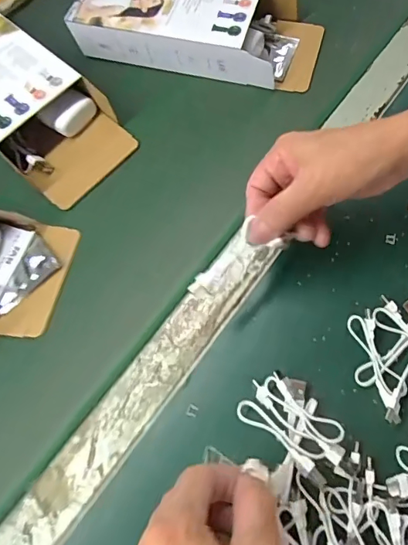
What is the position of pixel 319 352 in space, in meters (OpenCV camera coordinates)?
(0.094, 0.058, 0.355)

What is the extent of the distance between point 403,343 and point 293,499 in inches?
4.94

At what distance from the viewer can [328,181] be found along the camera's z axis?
275 mm

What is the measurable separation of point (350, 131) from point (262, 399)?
0.662 ft

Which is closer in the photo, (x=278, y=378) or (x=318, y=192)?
(x=318, y=192)

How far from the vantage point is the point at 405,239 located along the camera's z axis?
35.7 centimetres

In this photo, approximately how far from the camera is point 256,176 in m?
0.314

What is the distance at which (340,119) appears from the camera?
0.410m

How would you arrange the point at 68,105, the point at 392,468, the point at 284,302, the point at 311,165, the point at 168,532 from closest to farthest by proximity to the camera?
the point at 168,532 < the point at 311,165 < the point at 392,468 < the point at 284,302 < the point at 68,105

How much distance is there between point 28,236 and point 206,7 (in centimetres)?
27.8

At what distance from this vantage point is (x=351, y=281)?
0.361 metres

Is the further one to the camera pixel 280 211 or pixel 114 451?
pixel 114 451

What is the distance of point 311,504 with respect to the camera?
0.322 m

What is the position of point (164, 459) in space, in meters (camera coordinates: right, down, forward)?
(-0.019, 0.125, 0.371)

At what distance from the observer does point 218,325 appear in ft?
1.261

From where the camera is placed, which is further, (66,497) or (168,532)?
(66,497)

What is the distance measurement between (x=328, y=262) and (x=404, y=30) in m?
0.275

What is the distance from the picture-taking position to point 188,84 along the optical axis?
46.2 centimetres

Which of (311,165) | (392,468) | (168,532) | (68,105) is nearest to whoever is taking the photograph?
(168,532)

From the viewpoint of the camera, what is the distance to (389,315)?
329 mm

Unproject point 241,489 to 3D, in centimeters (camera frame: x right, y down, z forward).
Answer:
(2.6, 10.9, 26.8)

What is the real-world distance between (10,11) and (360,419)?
57.5 cm

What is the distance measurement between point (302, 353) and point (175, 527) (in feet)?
0.509
